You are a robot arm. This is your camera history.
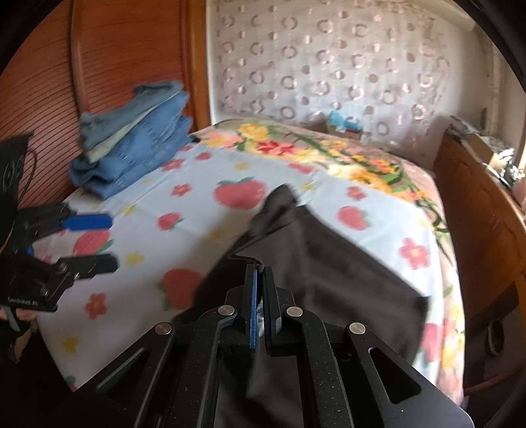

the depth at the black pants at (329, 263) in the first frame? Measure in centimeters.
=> It's roughly 20.3 cm from the lens.
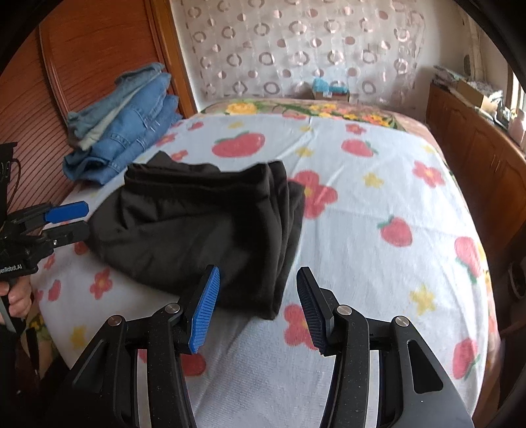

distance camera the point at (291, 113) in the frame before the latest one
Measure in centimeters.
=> 182.1 cm from the camera.
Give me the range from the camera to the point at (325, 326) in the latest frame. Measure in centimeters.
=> 6.9 cm from the camera.
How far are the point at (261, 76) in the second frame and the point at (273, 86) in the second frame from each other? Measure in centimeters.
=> About 16.1 cm.
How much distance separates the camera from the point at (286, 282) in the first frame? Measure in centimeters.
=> Its depth is about 17.6 cm.
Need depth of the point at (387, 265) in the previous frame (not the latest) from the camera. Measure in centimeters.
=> Roughly 20.5 cm.
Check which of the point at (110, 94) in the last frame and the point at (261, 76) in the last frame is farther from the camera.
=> The point at (261, 76) in the last frame is deeper.
